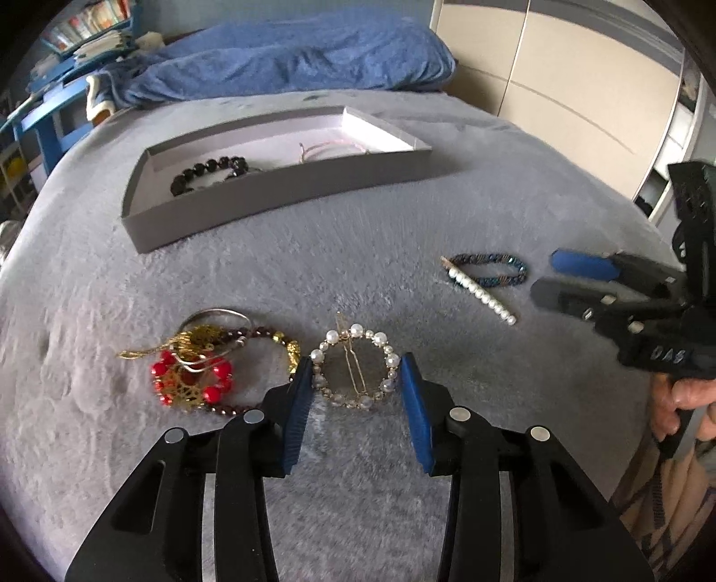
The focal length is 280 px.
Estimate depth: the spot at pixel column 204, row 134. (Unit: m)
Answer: The z-distance from the camera to the spot at pixel column 204, row 134 is 0.26 metres.
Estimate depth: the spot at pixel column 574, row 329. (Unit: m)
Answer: The z-distance from the camera to the spot at pixel column 574, row 329 is 0.16 metres.
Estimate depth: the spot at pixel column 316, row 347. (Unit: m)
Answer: The z-distance from the camera to the spot at pixel column 316, row 347 is 0.14 metres.
